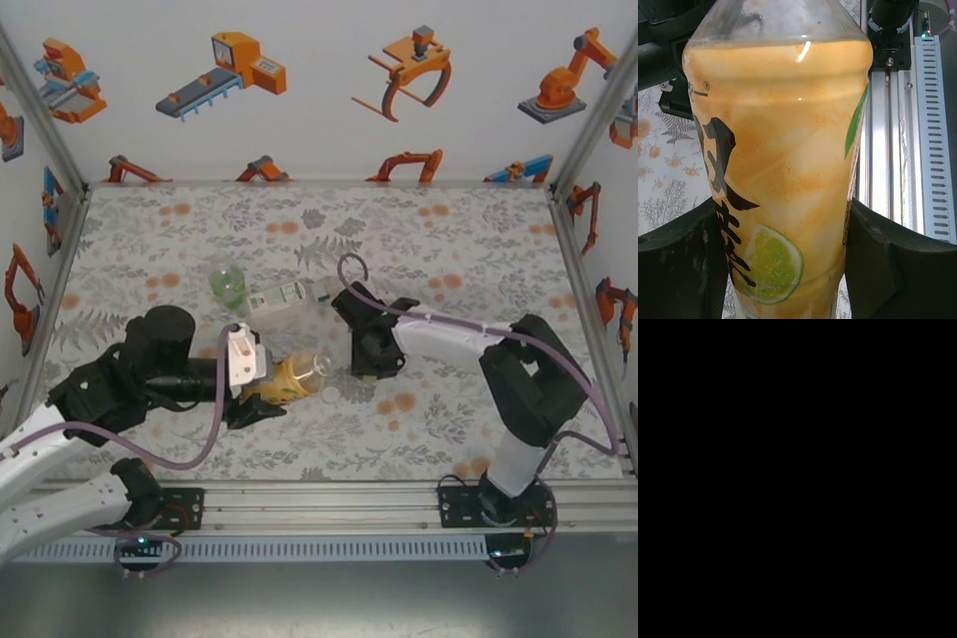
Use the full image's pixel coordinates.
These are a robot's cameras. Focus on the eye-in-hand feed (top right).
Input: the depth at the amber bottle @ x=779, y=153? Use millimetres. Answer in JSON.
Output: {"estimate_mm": 71}
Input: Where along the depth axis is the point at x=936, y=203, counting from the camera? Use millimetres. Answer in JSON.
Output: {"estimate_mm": 373}
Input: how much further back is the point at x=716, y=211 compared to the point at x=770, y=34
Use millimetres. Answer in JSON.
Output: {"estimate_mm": 35}
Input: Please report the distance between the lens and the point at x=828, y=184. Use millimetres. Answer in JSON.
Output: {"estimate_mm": 80}
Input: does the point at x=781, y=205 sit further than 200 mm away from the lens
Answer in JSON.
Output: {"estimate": false}
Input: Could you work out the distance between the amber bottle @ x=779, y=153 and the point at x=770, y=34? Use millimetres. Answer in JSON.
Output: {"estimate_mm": 30}
